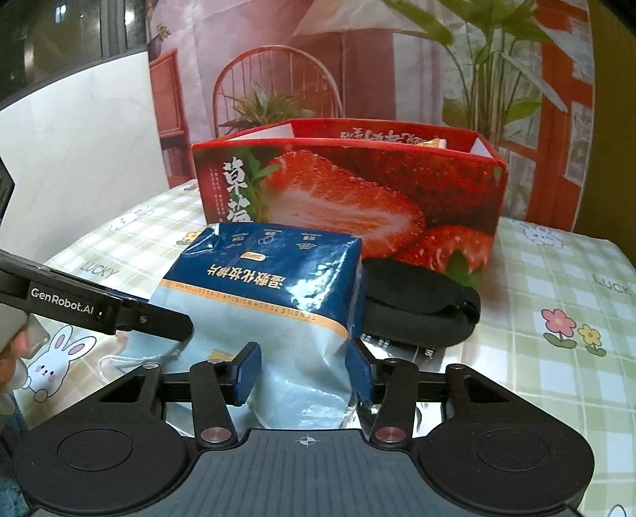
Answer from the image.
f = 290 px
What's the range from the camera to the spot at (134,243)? approx. 40.7cm
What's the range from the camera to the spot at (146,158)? approx. 104.2cm
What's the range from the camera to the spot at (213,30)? approx. 58.5cm
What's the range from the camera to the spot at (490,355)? approx. 19.1cm
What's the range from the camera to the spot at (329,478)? approx. 4.5cm
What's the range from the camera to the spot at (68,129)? approx. 78.1cm
